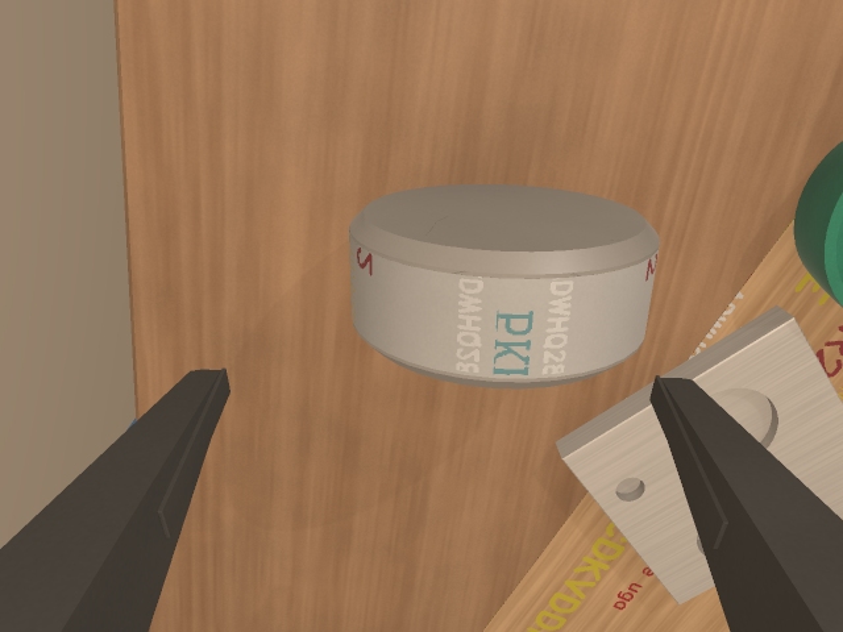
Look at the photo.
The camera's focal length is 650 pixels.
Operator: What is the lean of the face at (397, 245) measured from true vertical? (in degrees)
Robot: 30°
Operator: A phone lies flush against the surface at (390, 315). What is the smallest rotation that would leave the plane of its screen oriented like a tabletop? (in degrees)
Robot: 45°
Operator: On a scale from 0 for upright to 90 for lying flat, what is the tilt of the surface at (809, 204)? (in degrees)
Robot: 11°
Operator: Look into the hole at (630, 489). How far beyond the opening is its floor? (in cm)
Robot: 0.5 cm
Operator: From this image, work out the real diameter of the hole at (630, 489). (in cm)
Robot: 1.2 cm
